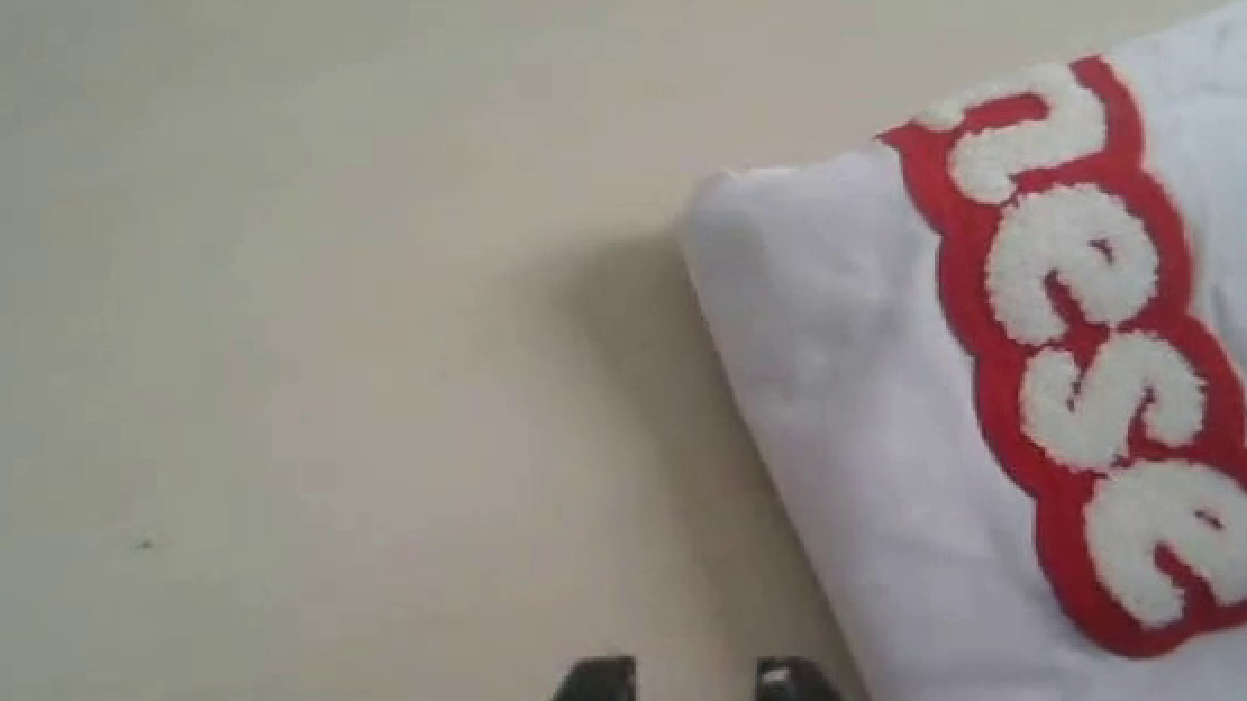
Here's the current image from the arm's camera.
**Question:** Tell me if the red logo located at (1173,533) is wider than 90 millimetres. Write 1 for yes and 0 for no.
**Answer:** 0

**Question:** Find the depth of the red logo located at (1173,533). (in millimeters)
**Answer:** 270

**Question:** What size is the red logo located at (1173,533) along its longest edge (millimeters)?
**Answer:** 147

